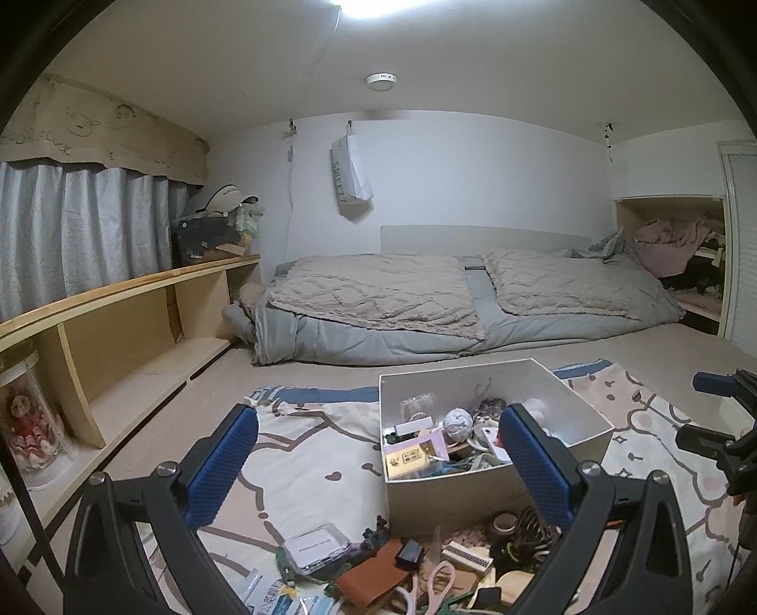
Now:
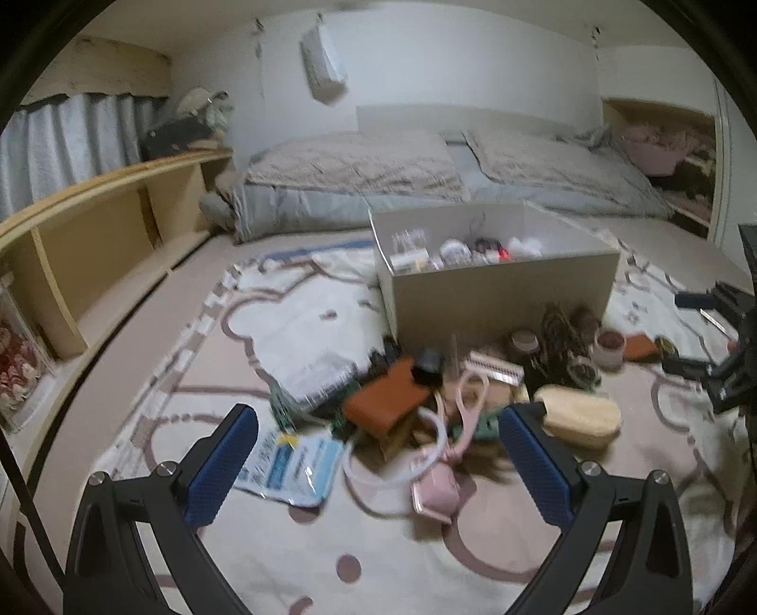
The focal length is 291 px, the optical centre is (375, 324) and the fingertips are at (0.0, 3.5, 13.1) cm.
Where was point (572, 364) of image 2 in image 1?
[539, 553]
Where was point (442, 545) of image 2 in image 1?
out of view
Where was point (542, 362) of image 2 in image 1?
[514, 547]
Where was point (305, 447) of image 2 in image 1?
[303, 599]
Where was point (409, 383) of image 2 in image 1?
[392, 566]
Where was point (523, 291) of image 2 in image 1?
[508, 485]
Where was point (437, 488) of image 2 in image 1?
out of view
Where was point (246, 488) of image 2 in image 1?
out of view
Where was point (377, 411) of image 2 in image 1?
[362, 587]
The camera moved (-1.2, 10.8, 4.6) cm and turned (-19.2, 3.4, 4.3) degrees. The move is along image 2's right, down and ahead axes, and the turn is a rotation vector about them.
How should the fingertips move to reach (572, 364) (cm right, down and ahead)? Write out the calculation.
In image 1: (539, 553)
Lens distortion: too large to triangulate
Depth ≈ 21.8 cm
Right of the camera ≈ 17.8 cm
Down from the camera ≈ 3.6 cm
From the fingertips = (right, down, depth) − fingertips = (17.8, 3.6, 21.8) − (0.0, 3.5, 13.1) = (17.8, 0.1, 8.7) cm
Between the fingers? no
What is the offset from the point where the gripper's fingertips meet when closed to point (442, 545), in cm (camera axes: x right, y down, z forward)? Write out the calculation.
In image 1: out of view, so can't triangulate
Depth ≈ 15.1 cm
Right of the camera ≈ 4.5 cm
Down from the camera ≈ 14.9 cm
From the fingertips = (right, down, depth) − fingertips = (4.5, 14.9, 15.1) − (0.0, 3.5, 13.1) = (4.5, 11.4, 2.0) cm
Between the fingers? no
